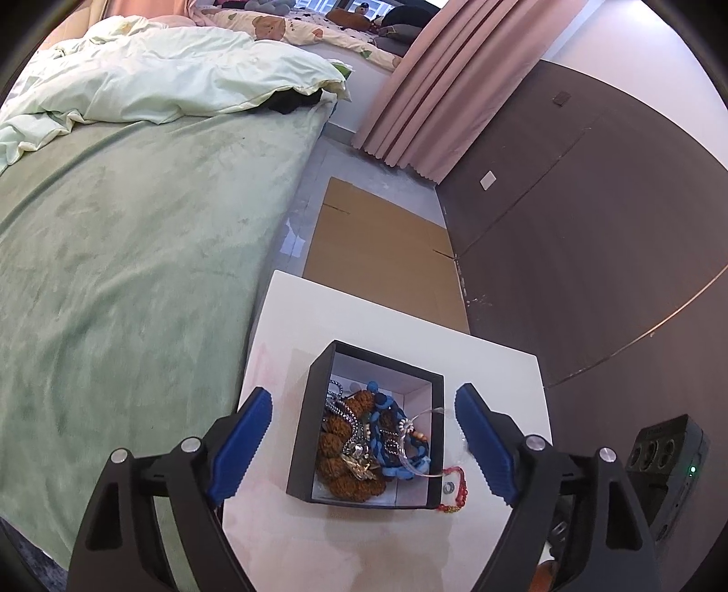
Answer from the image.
What's nearer the camera in this picture, pixel (331, 379) or the dark wall at (592, 228)?
Answer:
Pixel (331, 379)
what is distance between the dark wall at (592, 228) and the green blanket at (128, 273)
Answer:
About 107.4cm
Can you tell me whether pixel (305, 285) or pixel (449, 181) is closer to the camera?
Answer:
Pixel (305, 285)
Which one is closer to the lens, pixel (204, 280) or pixel (267, 202), in this image?
Answer:
Pixel (204, 280)
